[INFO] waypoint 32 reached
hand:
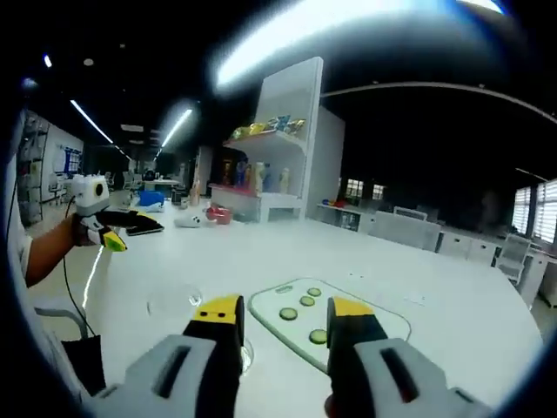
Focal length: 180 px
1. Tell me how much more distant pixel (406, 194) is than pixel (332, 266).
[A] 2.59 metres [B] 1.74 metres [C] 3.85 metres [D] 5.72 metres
[A]
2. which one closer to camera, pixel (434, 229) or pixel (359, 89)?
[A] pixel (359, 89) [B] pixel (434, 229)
[B]
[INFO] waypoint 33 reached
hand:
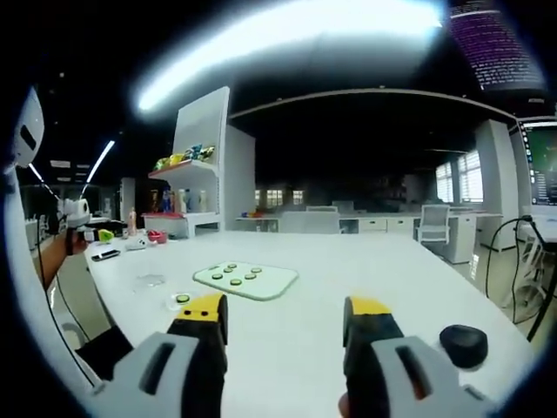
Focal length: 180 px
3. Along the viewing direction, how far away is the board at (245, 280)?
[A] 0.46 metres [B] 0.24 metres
[A]
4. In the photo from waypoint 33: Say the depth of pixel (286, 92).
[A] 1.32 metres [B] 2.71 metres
[B]
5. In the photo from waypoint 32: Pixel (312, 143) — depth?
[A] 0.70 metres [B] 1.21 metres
[B]
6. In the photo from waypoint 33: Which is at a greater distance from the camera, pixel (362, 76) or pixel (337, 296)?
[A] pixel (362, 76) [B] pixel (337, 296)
[A]
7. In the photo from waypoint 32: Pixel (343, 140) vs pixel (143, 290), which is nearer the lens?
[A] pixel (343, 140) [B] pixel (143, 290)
[B]
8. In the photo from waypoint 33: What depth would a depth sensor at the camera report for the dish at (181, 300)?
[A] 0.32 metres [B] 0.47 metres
[A]
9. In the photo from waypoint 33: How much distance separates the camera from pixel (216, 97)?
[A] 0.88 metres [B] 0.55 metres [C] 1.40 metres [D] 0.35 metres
[C]
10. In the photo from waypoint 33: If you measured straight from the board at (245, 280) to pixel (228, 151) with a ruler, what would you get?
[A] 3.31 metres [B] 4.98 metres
[A]
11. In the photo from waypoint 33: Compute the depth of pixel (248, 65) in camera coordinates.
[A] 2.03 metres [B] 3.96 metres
[A]
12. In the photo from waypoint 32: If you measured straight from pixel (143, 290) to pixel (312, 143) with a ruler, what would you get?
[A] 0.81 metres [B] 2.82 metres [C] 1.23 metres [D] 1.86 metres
[C]
